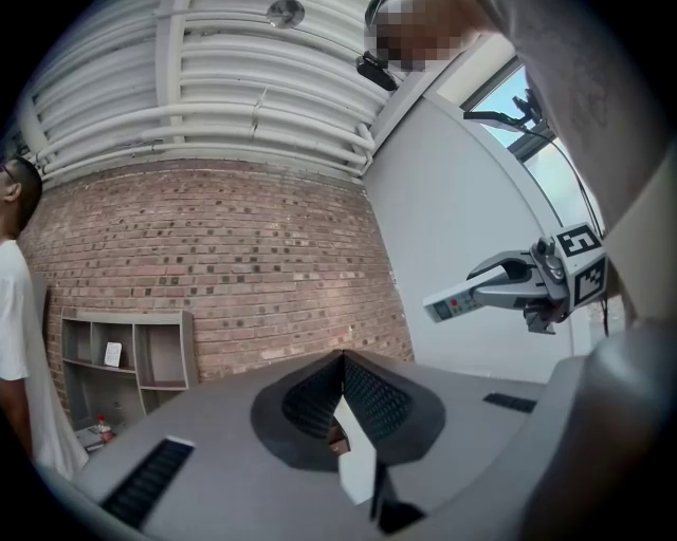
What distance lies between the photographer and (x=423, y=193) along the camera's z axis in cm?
109.5

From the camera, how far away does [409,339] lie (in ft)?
3.859

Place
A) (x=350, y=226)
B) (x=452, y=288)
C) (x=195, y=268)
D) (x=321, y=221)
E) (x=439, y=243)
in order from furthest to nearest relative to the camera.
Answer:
(x=350, y=226), (x=321, y=221), (x=439, y=243), (x=195, y=268), (x=452, y=288)

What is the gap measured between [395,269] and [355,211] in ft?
2.108

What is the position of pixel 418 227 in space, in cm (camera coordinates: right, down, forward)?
(61.8, -34.6, 115.7)

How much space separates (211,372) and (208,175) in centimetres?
131.2

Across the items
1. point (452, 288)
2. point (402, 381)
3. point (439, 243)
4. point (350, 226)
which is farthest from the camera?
point (350, 226)

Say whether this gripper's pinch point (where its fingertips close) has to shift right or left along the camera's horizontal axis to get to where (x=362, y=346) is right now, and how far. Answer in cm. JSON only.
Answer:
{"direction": "right", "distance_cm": 14.0}

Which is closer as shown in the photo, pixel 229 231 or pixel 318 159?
pixel 229 231

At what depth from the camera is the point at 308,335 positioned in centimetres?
85.9

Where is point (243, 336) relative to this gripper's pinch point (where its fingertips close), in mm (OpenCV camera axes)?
(-494, 277, 598)

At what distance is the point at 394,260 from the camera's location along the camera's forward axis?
53.76 inches

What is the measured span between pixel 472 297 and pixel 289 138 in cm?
145.6

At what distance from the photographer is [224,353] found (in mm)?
636

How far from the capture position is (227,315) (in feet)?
2.321

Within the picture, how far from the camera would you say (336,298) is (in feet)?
3.358

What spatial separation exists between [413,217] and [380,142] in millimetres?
900

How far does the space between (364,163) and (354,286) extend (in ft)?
3.830

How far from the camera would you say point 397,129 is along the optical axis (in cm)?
124.8

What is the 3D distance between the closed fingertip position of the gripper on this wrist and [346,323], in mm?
925

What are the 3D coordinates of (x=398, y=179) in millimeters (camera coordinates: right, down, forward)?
(537, -851, 1297)

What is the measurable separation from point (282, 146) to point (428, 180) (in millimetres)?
1209

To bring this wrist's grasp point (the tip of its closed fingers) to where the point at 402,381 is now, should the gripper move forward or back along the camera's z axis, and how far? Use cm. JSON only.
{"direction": "back", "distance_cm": 4.5}

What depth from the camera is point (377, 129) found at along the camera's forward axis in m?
1.263

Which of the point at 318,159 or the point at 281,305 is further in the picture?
the point at 318,159

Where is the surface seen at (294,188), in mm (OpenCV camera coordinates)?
(-372, -689, 1208)

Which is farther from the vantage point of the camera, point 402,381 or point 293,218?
point 293,218
